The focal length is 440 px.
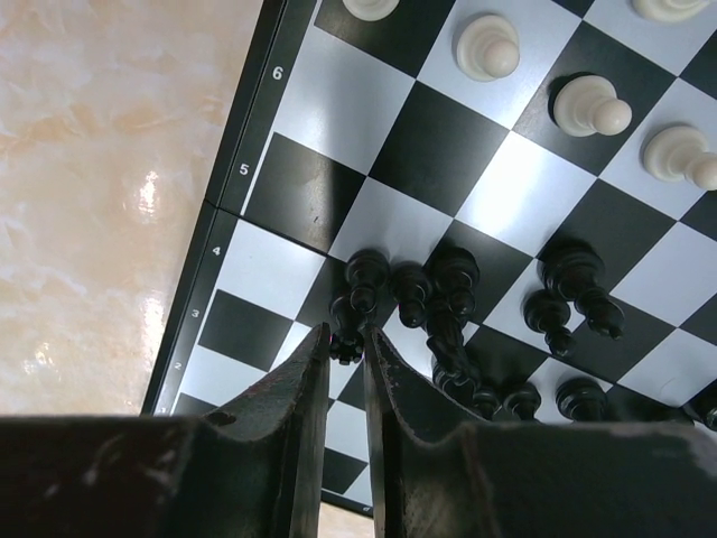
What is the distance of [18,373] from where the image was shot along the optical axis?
8.75 inches

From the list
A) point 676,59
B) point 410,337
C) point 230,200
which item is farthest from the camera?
point 410,337

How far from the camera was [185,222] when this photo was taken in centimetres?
17.0

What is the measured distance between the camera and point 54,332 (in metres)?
0.205

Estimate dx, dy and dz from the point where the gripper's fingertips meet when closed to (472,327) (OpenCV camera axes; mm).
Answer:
(46, 1, 16)

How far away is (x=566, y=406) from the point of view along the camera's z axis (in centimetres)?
17.2

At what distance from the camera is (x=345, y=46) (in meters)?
0.120

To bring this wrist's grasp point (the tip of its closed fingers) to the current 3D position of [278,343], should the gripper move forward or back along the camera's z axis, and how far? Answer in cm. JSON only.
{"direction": "forward", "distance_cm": 2.7}

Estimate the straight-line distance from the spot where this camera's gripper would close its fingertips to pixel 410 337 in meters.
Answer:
0.032

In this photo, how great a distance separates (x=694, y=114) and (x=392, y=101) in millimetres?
84

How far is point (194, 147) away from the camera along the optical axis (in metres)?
0.154

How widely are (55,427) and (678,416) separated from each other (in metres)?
0.216

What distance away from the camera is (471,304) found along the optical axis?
0.147 m

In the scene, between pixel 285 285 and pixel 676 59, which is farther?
pixel 285 285

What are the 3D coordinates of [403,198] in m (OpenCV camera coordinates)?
(0.015, -0.024, 0.141)

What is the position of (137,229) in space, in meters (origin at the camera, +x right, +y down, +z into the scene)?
(-0.088, -0.017, 0.173)

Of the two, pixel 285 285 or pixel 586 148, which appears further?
pixel 285 285

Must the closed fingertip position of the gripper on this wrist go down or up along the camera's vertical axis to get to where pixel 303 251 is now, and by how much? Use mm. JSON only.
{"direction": "up", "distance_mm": 27}

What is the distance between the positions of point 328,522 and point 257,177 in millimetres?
228

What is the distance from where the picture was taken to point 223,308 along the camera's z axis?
6.68 inches

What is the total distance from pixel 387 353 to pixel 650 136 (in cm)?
9.8

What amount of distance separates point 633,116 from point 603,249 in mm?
43

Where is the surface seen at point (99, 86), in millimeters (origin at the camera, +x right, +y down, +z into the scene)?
(-87, -62, 145)

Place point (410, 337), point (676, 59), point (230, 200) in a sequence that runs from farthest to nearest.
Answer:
point (410, 337)
point (230, 200)
point (676, 59)

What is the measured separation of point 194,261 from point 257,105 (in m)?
0.063

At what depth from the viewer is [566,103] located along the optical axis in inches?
4.62

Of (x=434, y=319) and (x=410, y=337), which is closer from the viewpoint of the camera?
(x=434, y=319)
